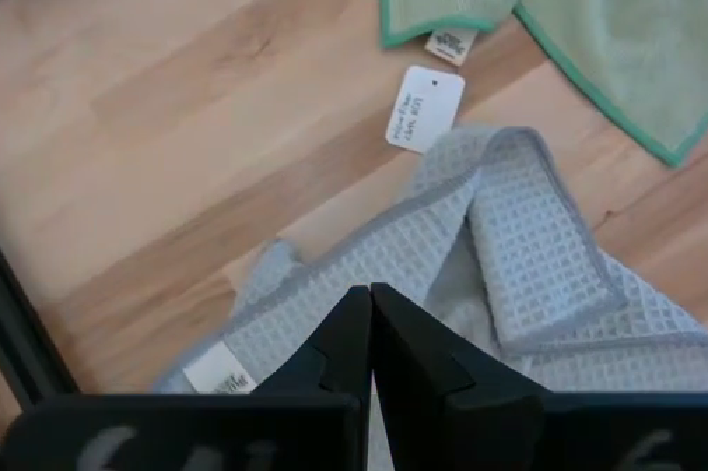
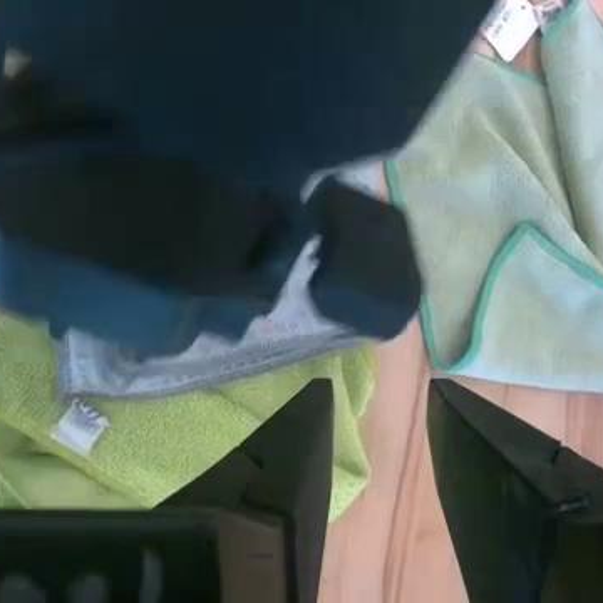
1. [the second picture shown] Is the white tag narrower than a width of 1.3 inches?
yes
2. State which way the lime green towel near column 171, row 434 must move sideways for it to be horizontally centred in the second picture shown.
right
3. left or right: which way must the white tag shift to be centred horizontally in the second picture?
right
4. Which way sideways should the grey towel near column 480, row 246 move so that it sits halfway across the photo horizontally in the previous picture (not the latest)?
left
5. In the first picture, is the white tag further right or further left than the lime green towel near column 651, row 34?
left
